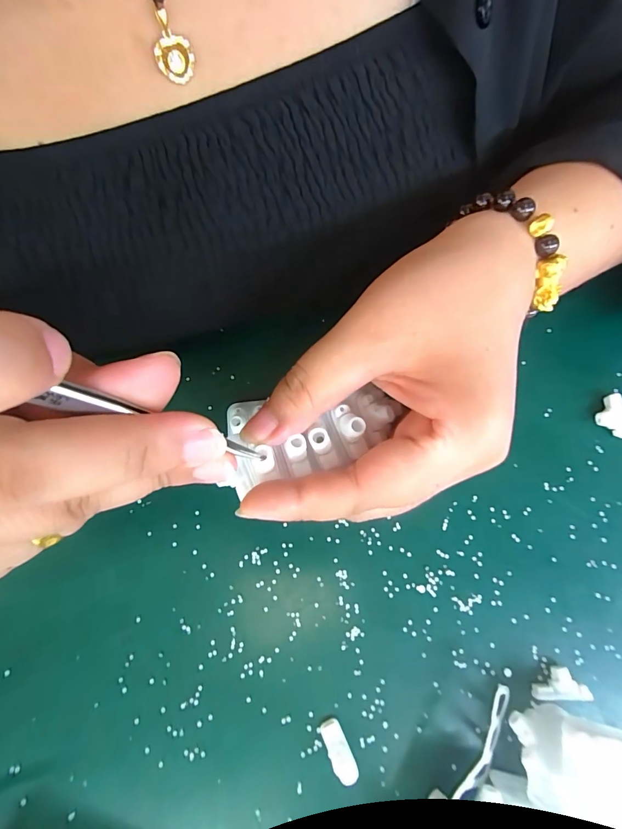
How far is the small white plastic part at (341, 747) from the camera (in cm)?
16.5
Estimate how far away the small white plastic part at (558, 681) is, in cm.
16.9
